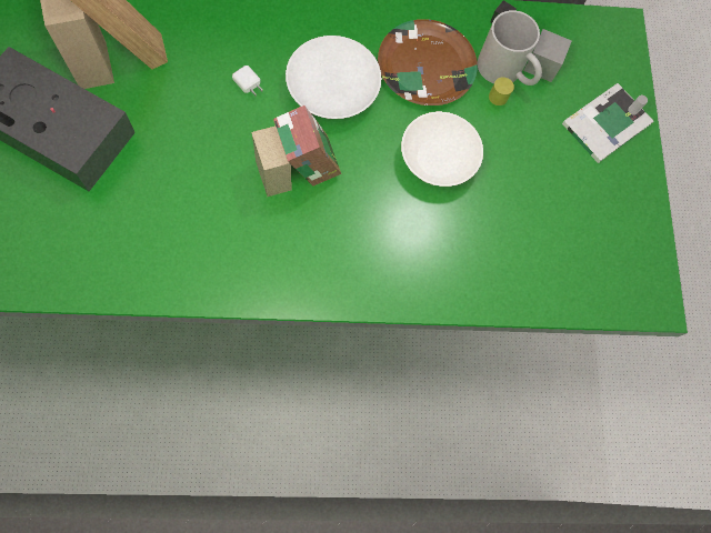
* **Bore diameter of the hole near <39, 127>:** 2 cm
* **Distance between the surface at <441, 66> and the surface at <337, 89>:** 18 cm
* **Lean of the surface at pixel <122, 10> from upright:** 21°
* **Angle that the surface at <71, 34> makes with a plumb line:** 0°
